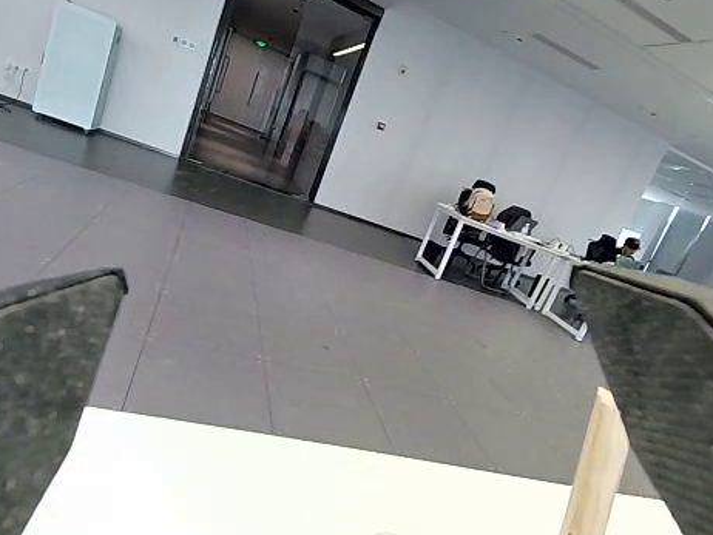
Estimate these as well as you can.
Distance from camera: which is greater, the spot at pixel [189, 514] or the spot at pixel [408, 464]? Of the spot at pixel [189, 514] and the spot at pixel [408, 464], the more remote from the camera is the spot at pixel [408, 464].
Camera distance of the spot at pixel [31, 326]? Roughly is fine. The picture puts the spot at pixel [31, 326] at a depth of 7 cm.
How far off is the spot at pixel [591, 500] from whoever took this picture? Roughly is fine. The depth of the spot at pixel [591, 500] is 24 cm.
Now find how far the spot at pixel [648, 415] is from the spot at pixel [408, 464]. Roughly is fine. The straight-line distance between the spot at pixel [408, 464] and the spot at pixel [648, 415] is 51 cm.
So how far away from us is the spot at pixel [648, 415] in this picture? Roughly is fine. The camera is separated from the spot at pixel [648, 415] by 7 cm.
